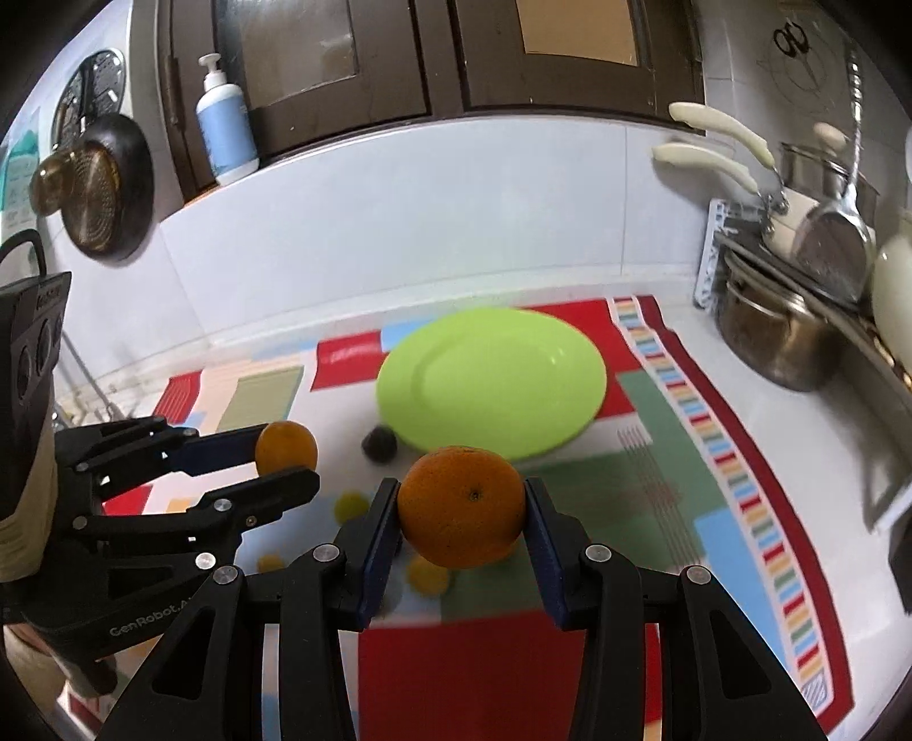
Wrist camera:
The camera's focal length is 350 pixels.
Q: How much is the width of the orange at <460, 500> in centimetres?
A: 3.8 cm
Q: In this picture, how far from the camera is the orange at <460, 500> in centimetres?
A: 9.4 cm
Q: Next, the distance between the green plate at <508, 382> and the orange at <460, 500>. I need it in centimetres.
A: 24.5 cm
